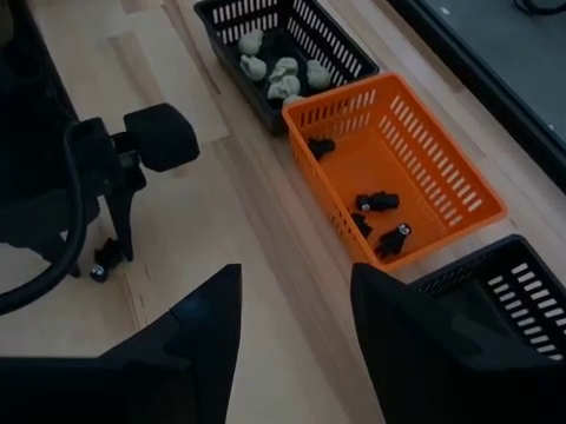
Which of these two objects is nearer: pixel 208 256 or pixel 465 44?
pixel 208 256

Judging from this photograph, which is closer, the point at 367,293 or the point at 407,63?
the point at 367,293

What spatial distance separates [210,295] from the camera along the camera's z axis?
8.2cm

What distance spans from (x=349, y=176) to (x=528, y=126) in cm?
18.2

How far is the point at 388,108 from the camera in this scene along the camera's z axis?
354 millimetres

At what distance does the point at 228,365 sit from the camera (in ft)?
0.278

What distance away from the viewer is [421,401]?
70 mm

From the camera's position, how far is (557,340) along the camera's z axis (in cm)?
27.6

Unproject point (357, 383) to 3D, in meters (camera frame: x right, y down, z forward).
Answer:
(0.053, 0.123, 0.276)

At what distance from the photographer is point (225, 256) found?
30.9cm

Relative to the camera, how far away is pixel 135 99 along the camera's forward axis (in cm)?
37.3

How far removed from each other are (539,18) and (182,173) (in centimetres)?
190.9

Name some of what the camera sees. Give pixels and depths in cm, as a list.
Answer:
- orange basket (396, 166): 36.2 cm
- table (293, 309): 29.5 cm

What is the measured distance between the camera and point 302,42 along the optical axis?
1.351 feet

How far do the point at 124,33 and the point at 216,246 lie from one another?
0.277m

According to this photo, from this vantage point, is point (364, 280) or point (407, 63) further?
point (407, 63)

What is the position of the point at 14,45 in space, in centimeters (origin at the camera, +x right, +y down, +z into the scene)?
(-13.3, -8.3, 18.0)

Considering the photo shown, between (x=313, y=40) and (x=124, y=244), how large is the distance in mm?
278
